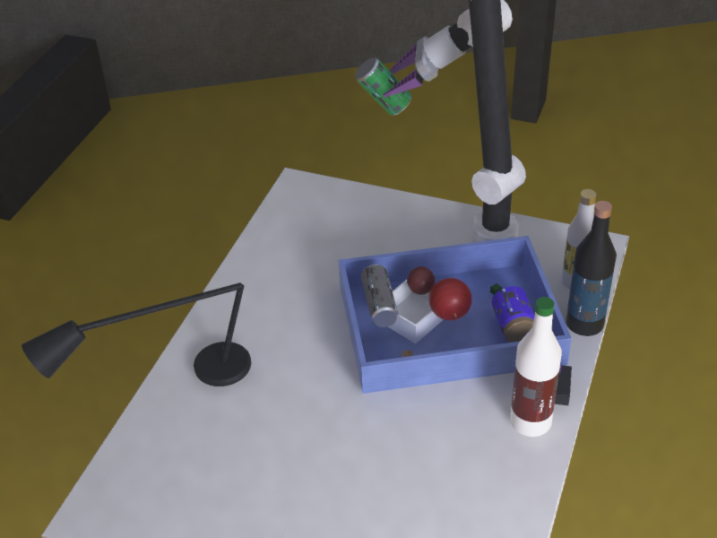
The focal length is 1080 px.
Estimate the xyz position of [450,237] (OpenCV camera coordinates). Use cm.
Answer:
(20.1, -7.0, 237.3)

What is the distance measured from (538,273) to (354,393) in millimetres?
451

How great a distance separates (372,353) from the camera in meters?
2.120

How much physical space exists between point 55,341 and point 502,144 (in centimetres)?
95.5

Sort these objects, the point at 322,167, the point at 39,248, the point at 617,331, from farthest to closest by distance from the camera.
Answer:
the point at 322,167, the point at 39,248, the point at 617,331

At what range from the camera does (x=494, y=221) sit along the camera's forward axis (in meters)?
2.310

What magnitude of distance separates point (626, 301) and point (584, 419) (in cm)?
53.0

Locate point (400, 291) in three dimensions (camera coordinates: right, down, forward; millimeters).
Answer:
(85, 46, 2195)

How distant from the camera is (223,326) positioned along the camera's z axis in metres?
2.191

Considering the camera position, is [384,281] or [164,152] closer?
[384,281]

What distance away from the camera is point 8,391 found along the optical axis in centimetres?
332.7

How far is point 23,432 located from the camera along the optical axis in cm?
320.6

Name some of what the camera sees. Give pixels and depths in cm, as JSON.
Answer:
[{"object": "can", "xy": [381, 85], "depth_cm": 233.1}, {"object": "bottle", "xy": [592, 276], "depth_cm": 203.5}]

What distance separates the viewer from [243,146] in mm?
4229

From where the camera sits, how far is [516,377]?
74.59 inches

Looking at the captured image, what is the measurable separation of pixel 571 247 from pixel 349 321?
469mm

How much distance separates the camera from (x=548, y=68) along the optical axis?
426.3 centimetres

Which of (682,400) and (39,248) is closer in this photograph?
(682,400)
